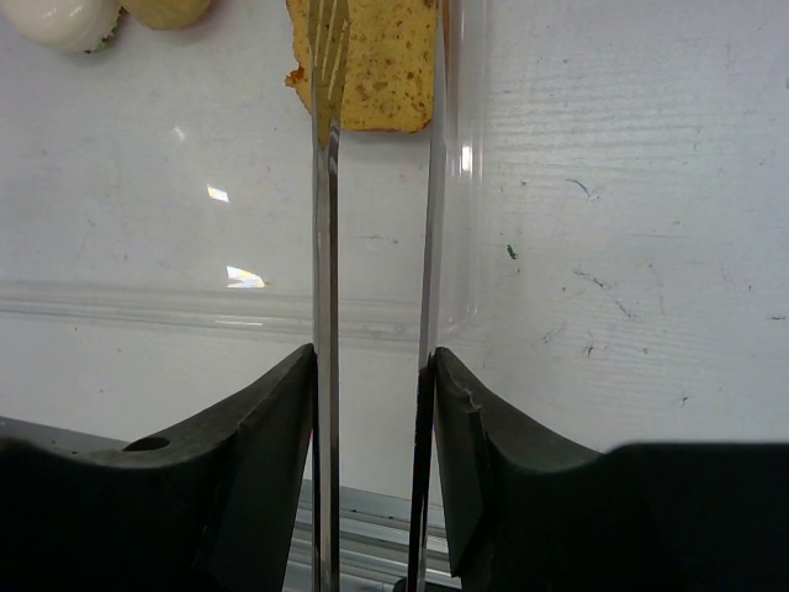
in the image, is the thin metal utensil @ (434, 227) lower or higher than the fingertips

The thin metal utensil @ (434, 227) is higher in the image.

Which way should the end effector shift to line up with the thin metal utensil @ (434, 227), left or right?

My answer: right.

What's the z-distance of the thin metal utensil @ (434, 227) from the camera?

It's about 25.7 cm away.

